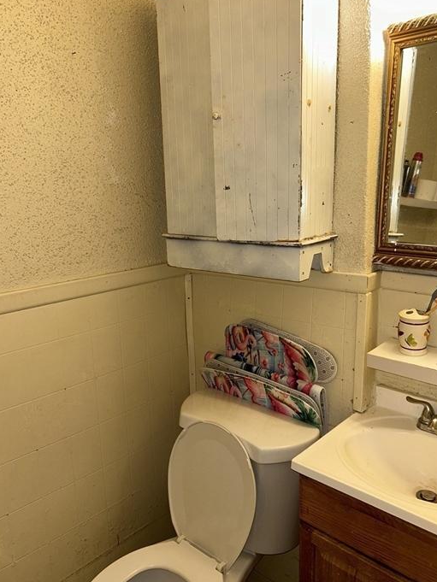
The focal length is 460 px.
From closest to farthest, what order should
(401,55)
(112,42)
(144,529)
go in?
(401,55) < (112,42) < (144,529)

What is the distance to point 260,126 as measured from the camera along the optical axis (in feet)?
3.78

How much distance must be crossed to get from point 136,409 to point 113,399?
0.38 feet

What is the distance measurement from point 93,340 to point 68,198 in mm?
440

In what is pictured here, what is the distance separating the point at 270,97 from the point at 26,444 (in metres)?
1.15

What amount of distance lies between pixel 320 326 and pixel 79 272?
2.44 feet

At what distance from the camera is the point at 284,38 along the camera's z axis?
3.50ft

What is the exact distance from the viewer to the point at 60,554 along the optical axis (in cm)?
142

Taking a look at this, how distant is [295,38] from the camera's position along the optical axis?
3.45 feet

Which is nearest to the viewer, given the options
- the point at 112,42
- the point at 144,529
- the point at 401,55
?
the point at 401,55

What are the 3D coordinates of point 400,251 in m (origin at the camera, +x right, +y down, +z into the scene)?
(0.49, -0.11, 1.24)

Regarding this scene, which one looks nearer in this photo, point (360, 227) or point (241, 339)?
point (360, 227)

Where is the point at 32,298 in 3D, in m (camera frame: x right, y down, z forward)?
(-0.52, 0.02, 1.27)

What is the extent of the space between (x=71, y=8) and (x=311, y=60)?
68 cm

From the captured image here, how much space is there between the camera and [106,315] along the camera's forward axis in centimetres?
146

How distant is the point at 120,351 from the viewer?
152 cm

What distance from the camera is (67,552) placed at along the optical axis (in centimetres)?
144

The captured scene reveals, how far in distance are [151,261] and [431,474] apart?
105 centimetres

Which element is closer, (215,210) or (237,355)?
(215,210)

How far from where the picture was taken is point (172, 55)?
130 cm

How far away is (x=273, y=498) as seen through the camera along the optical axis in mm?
1291

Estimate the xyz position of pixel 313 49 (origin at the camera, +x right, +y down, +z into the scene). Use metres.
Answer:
(0.22, -0.57, 1.09)
